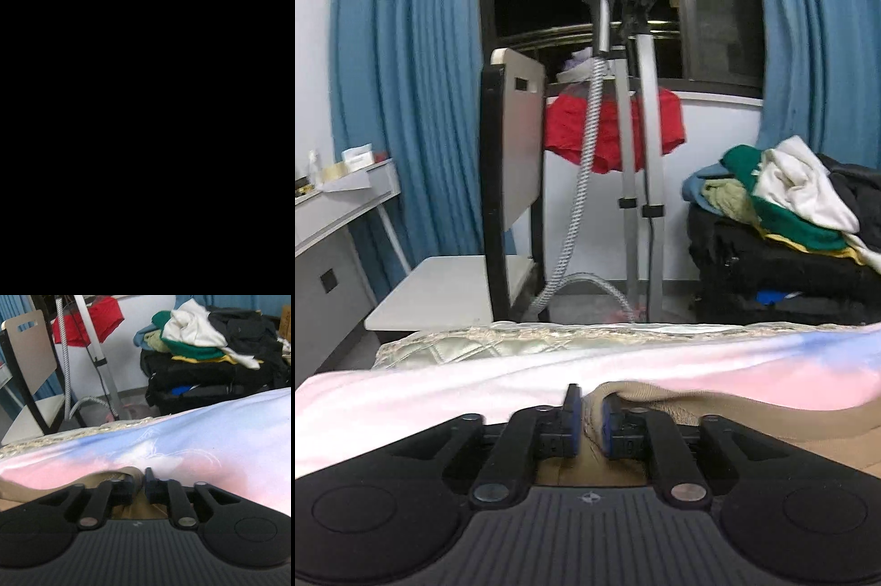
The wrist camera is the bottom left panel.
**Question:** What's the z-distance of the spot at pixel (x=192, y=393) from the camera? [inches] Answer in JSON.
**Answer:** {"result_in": 30.5}

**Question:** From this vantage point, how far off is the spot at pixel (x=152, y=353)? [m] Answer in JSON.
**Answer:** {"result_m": 0.908}

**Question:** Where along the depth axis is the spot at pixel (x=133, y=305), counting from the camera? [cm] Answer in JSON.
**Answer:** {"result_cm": 89.3}

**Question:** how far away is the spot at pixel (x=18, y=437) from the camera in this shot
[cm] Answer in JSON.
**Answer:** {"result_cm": 75.2}

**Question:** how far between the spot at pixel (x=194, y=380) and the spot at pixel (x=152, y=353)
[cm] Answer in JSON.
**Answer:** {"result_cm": 34.3}

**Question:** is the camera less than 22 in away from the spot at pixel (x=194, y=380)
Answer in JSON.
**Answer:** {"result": false}

